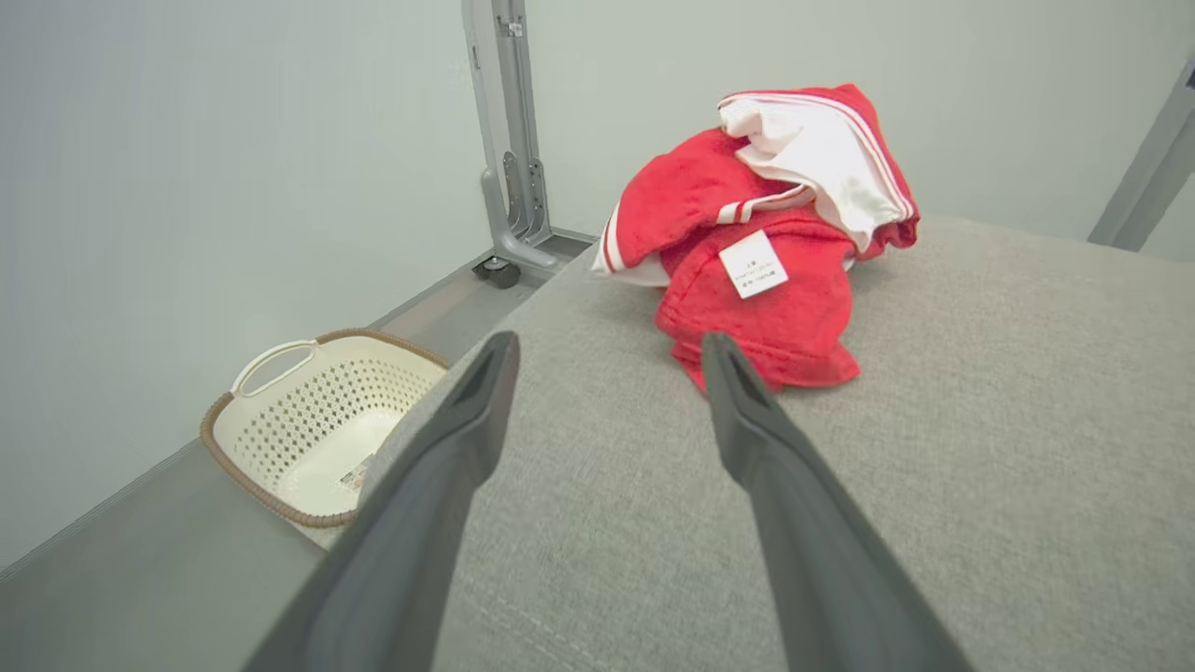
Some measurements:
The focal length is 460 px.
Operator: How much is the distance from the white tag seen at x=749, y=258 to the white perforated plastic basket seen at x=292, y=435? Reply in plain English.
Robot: Estimated: 70.6 centimeters.
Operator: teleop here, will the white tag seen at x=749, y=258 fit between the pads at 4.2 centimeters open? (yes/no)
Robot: yes
